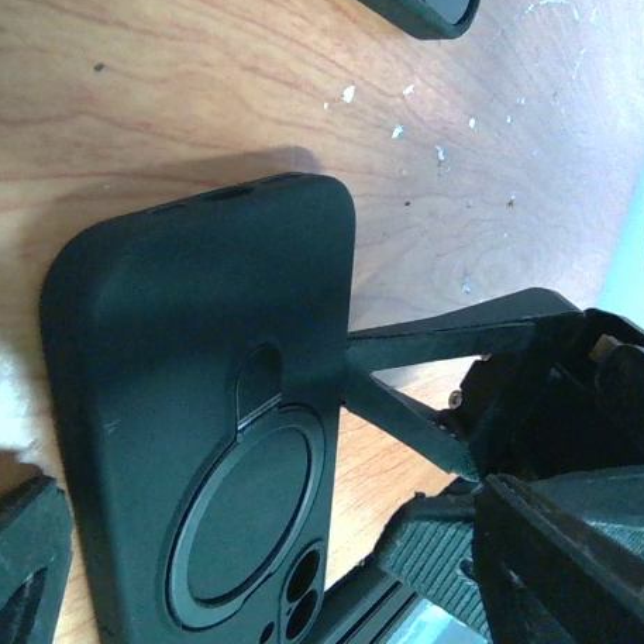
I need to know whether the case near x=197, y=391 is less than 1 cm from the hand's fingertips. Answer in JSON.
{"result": false}
